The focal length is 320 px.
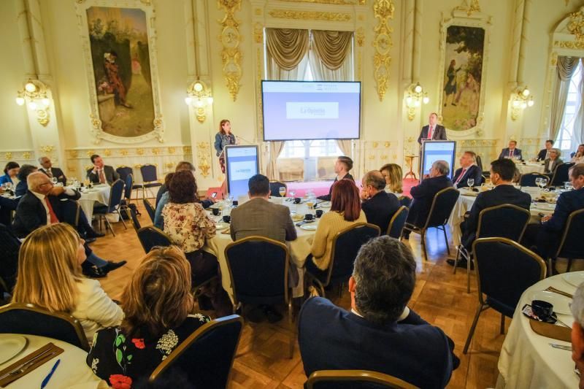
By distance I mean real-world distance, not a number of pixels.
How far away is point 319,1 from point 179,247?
25.4 ft

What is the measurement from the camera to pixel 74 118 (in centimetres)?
759

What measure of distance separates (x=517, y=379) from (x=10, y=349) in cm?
222

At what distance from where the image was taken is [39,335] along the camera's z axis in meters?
1.46

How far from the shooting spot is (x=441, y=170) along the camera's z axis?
13.3 feet

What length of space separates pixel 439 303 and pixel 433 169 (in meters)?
1.75

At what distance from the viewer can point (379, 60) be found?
8648mm

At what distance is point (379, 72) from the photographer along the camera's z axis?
28.6ft

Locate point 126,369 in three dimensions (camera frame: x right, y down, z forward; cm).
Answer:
(-60, 63, 116)

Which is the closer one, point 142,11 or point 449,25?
point 142,11

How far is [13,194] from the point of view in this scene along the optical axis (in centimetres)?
522

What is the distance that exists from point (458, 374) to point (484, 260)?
0.82 m

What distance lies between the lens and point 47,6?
705 cm

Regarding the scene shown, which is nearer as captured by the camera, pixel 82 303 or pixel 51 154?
pixel 82 303

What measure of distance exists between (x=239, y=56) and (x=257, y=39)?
0.61 metres

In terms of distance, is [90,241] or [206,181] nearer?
[90,241]

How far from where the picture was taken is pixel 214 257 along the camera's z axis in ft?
9.50

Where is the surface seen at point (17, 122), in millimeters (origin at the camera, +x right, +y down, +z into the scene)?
(-6259, -1646, 7320)

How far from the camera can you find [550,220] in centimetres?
313

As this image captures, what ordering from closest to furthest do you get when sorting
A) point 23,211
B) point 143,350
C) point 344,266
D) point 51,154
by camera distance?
point 143,350 < point 344,266 < point 23,211 < point 51,154

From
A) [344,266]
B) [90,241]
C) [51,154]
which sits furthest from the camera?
[51,154]

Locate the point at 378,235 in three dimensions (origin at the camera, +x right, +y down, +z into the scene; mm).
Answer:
(705, 333, 2619)

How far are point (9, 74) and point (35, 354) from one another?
8458mm
